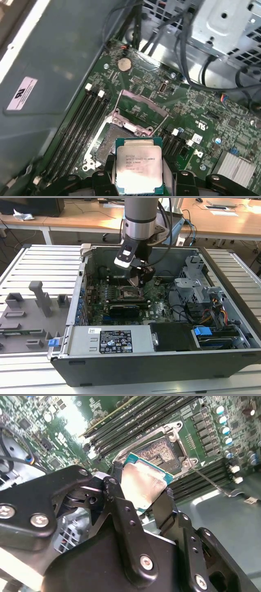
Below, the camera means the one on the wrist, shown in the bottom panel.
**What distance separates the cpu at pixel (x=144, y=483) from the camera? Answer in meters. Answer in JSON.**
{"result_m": 0.142}

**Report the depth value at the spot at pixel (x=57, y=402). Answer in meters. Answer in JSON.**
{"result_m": 0.185}

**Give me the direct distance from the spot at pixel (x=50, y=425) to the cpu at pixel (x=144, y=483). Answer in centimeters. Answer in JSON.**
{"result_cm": 14.8}

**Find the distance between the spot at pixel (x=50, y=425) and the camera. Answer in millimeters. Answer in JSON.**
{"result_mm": 200}

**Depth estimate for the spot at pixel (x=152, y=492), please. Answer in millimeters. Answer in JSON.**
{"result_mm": 145}

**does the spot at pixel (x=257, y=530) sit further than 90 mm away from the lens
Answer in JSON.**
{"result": true}

